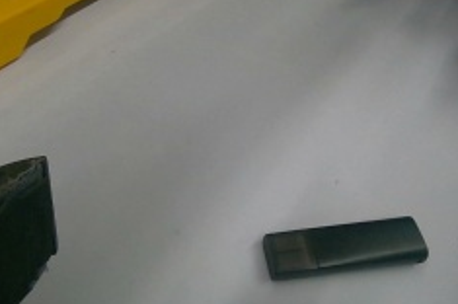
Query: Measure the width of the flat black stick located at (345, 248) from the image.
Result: 1.6 centimeters.
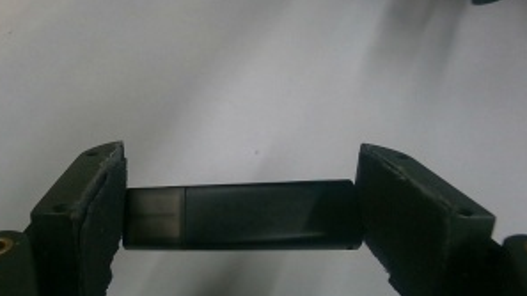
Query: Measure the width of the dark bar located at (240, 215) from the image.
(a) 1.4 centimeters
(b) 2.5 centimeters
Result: a
